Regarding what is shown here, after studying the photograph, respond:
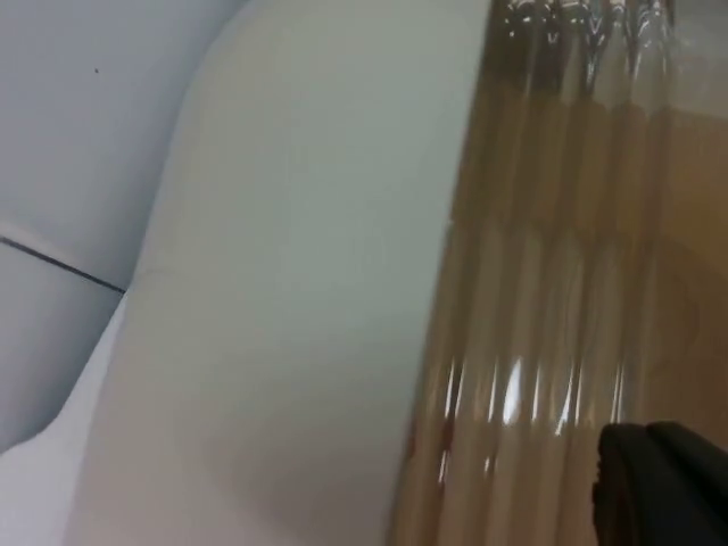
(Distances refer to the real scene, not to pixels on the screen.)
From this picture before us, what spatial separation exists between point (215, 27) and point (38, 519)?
0.34 metres

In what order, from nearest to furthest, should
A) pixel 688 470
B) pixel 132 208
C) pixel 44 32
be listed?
pixel 688 470 → pixel 44 32 → pixel 132 208

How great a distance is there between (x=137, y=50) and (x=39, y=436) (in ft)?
0.81

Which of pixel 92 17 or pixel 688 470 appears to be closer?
pixel 688 470

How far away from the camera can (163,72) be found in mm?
453

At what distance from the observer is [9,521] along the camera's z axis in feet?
1.41

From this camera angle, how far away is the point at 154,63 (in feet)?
1.45

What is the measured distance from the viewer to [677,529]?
83mm

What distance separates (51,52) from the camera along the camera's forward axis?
0.38 m

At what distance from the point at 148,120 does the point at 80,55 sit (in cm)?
7.1

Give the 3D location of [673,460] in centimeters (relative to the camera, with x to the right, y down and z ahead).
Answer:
(4.4, 2.5, 10.1)

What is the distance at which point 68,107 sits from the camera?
0.40m

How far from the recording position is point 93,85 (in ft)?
1.34

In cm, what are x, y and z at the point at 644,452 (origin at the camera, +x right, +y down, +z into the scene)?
(4.1, 2.5, 10.4)

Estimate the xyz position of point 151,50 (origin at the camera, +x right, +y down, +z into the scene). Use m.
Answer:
(-0.135, -0.146, 0.437)

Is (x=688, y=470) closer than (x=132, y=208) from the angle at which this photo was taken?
Yes

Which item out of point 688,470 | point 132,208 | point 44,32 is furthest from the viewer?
point 132,208

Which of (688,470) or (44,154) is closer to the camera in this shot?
(688,470)

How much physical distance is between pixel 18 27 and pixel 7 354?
0.20 metres

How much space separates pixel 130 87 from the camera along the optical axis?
17.08 inches

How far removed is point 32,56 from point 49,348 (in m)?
0.19

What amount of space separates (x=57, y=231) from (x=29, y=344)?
7.6cm

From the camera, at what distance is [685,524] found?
83mm
